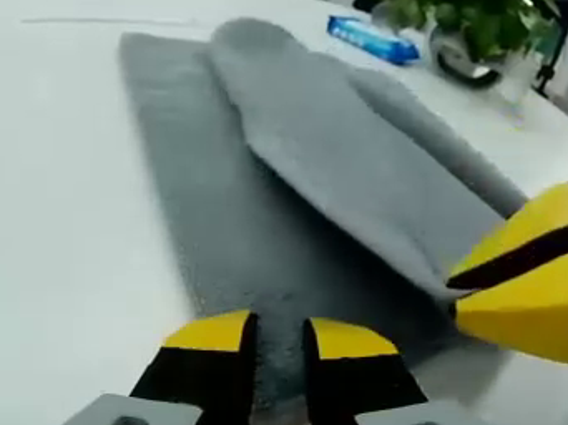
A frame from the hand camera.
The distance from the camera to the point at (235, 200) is 0.17 m.
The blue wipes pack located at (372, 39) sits 0.55 m from the camera.
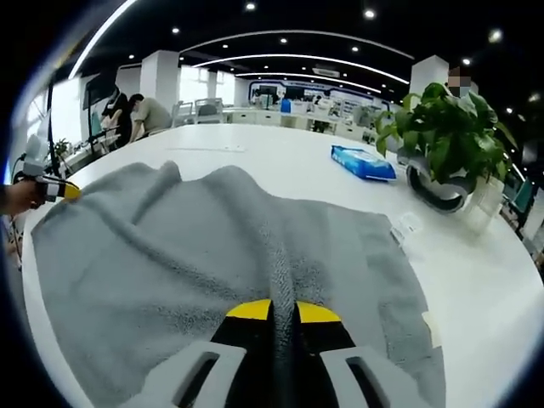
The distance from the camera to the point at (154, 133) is 1.40 m.
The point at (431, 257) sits 0.16 m from the camera.
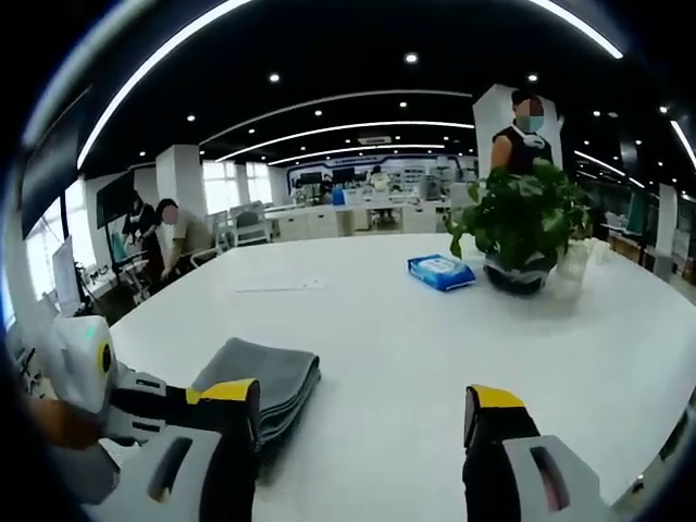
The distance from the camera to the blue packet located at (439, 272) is 0.52 m.
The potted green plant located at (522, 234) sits 0.37 m from the camera.
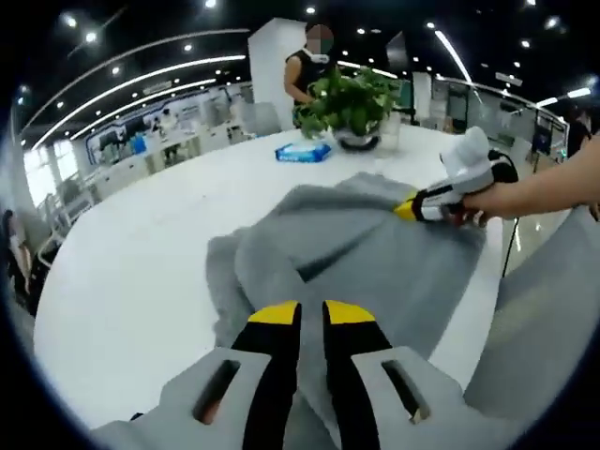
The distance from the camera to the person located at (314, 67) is 1.30 m.
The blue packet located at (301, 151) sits 0.59 m from the camera.
